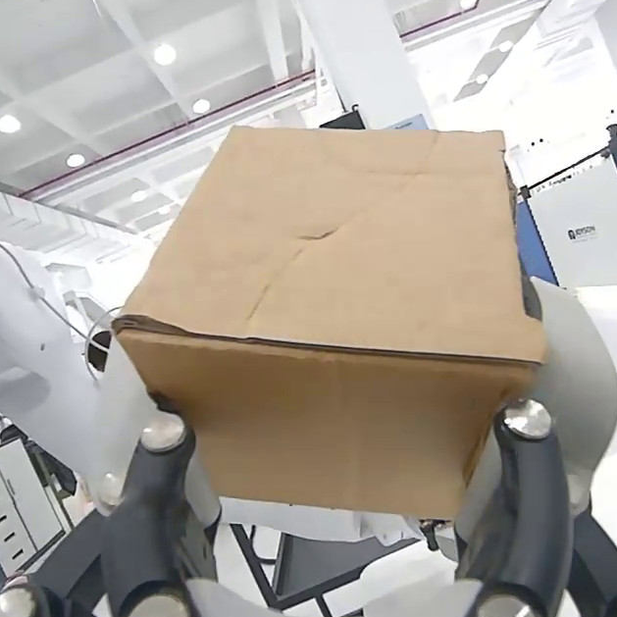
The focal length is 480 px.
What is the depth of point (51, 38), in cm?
359.8
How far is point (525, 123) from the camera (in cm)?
556.5
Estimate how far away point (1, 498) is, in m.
1.95
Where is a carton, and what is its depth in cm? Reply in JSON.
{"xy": [337, 319], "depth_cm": 8.8}
